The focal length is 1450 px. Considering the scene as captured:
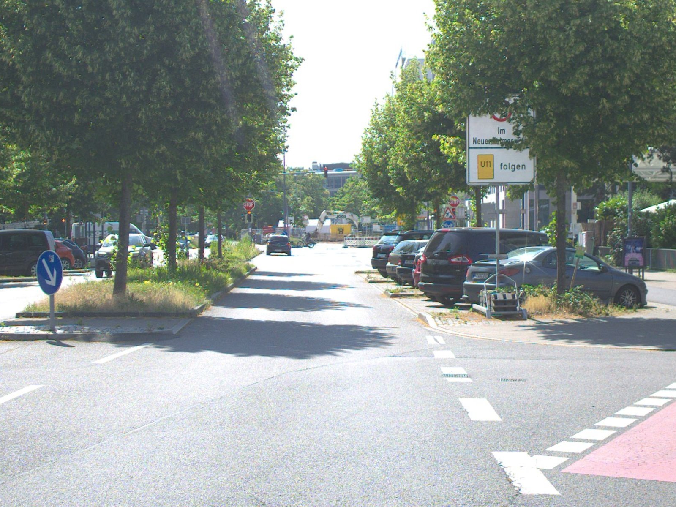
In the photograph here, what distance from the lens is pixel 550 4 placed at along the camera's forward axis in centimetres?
2469

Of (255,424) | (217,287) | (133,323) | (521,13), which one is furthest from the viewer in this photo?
(217,287)

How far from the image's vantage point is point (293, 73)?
1017 inches

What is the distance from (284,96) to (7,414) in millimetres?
15970

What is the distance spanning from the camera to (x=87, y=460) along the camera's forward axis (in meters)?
9.47

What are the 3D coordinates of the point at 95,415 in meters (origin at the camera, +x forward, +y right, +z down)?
(11.62, -1.95, 1.29)

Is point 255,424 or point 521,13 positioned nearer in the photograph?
point 255,424

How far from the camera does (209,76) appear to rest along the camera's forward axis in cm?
2438

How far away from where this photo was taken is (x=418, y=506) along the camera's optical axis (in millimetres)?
8151

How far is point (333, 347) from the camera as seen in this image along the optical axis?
1928 centimetres

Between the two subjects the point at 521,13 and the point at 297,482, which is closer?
the point at 297,482

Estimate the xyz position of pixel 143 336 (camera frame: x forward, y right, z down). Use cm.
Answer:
(1941, -260, 111)

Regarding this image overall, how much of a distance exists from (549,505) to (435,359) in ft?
30.1

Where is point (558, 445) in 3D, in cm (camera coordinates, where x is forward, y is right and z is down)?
(1053, 160, 138)

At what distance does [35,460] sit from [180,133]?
52.3 feet

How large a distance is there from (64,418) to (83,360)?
198 inches

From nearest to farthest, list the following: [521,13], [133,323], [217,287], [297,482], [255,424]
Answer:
[297,482]
[255,424]
[133,323]
[521,13]
[217,287]

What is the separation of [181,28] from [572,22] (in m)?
6.72

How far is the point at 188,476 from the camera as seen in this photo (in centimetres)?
897

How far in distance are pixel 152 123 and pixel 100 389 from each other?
38.3 ft

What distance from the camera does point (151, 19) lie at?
24640 mm

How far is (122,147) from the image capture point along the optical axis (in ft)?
82.9
